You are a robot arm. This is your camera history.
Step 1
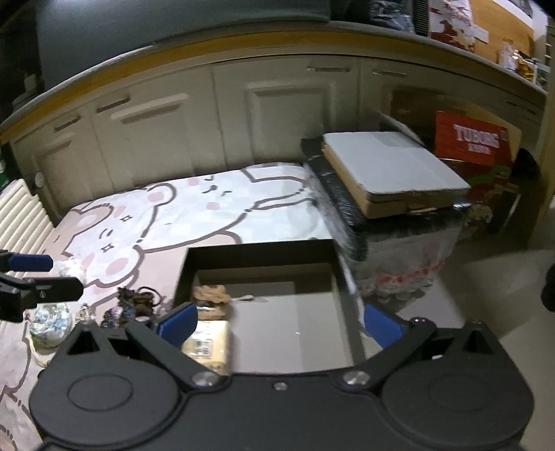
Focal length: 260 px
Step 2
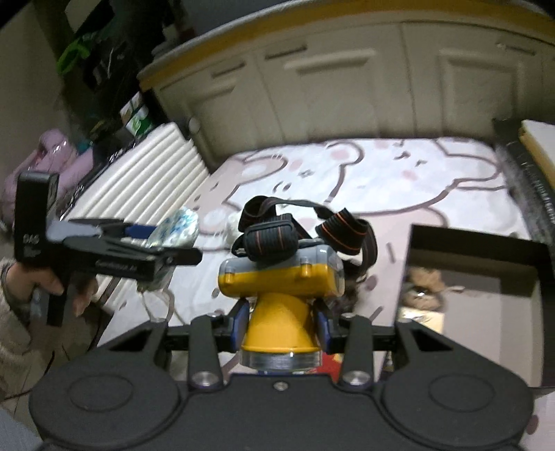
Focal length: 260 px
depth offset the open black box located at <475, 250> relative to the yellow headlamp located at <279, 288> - 138 mm
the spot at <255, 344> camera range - 104 mm
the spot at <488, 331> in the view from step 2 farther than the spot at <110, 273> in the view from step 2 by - 47 mm
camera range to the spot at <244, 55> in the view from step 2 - 512 mm
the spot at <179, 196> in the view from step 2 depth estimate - 645 mm
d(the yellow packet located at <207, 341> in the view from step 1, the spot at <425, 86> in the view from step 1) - 771 mm
